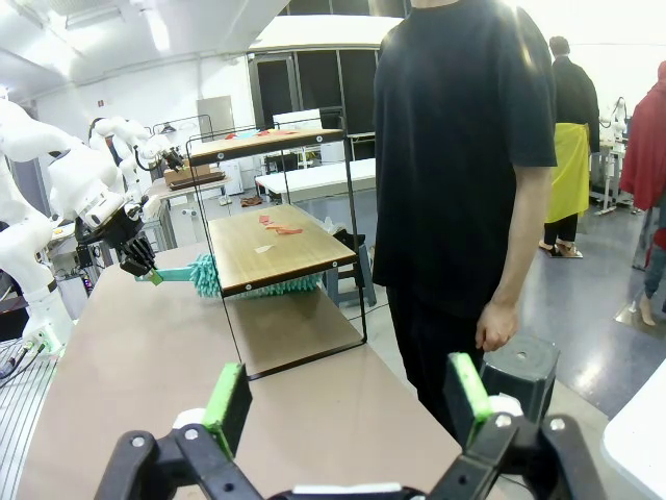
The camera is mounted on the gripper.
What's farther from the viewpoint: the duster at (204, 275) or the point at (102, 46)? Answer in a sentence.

The farther one is the point at (102, 46).

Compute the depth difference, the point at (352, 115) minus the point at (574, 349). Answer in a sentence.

The point at (352, 115) is farther by 569 cm.

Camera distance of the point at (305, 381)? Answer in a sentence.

The depth is 54 cm.

